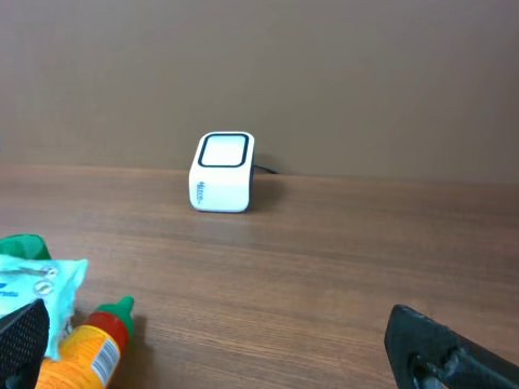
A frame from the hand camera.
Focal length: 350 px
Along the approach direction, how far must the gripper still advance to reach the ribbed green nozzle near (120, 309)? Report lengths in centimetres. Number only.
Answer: 17.2
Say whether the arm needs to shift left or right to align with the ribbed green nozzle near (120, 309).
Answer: left
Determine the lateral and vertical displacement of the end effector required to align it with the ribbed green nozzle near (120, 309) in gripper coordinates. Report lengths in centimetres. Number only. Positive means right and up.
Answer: -8.9, -15.6
